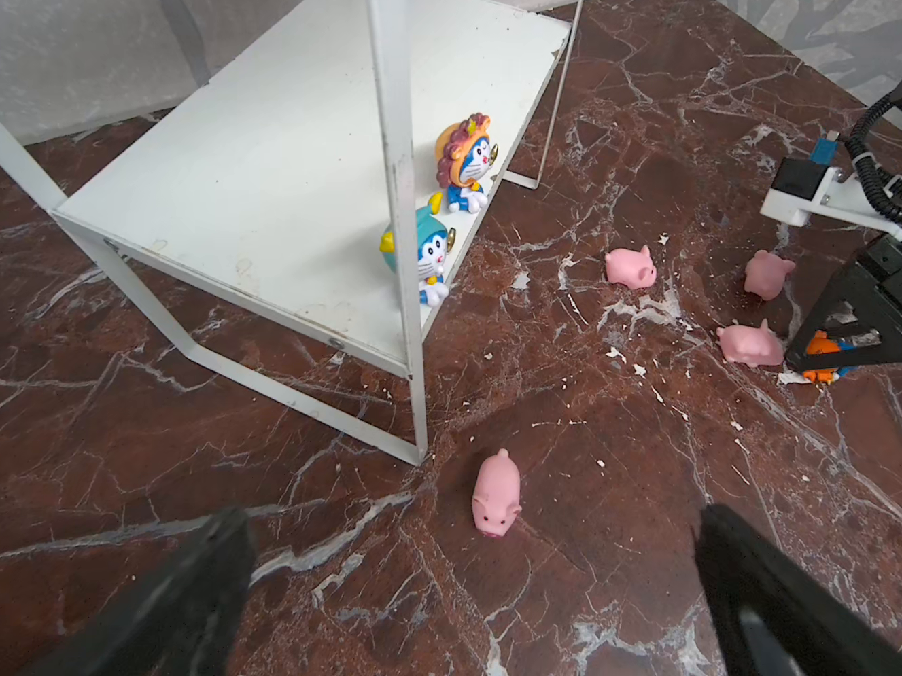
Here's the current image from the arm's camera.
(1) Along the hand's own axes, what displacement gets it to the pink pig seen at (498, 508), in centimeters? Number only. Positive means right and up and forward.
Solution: [+1.8, -17.7, +14.1]
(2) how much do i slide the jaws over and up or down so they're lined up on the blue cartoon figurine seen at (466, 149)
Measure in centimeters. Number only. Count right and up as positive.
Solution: [-0.1, +3.8]
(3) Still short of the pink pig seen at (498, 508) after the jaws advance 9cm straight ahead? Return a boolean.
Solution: True
